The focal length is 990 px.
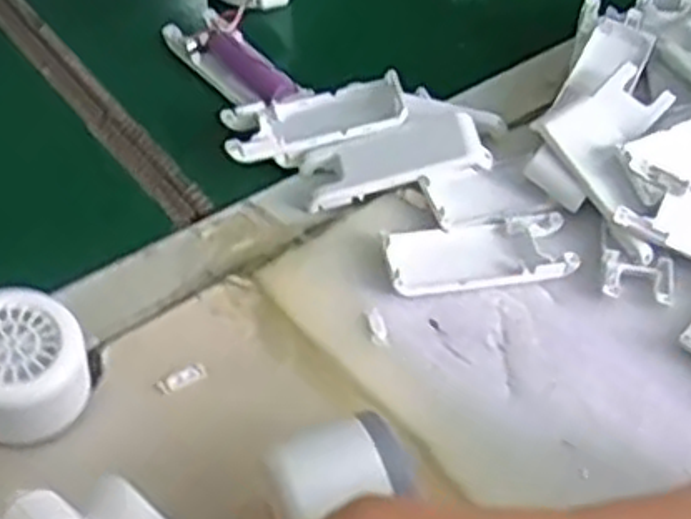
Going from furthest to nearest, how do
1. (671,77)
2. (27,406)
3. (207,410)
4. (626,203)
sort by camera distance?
1. (671,77)
2. (626,203)
3. (207,410)
4. (27,406)

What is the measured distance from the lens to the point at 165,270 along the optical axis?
21.27 inches

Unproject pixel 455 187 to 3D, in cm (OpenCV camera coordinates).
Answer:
(6.2, -4.0, 55.8)

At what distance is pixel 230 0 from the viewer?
0.679 meters

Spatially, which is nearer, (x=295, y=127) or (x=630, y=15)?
(x=295, y=127)

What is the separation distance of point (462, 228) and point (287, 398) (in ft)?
0.459

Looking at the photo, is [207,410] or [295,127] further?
[295,127]

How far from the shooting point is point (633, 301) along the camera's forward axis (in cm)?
53.3

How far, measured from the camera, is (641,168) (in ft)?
1.754

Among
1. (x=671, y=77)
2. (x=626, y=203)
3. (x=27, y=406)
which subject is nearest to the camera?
(x=27, y=406)

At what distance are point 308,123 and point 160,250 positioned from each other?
11.6 cm

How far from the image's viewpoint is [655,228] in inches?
20.98

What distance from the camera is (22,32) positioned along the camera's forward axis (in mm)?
665

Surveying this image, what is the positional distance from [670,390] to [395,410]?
143 millimetres

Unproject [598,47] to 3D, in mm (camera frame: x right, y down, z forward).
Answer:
(160, -133, 628)

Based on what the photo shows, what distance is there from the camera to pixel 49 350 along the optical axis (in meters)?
0.444

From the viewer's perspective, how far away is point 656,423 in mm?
483

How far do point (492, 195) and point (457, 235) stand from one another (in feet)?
0.112

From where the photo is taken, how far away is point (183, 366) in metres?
0.502

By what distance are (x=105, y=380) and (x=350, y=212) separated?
161 millimetres

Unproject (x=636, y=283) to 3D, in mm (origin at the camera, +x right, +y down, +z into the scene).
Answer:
(161, 13, 538)

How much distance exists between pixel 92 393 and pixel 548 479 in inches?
8.78
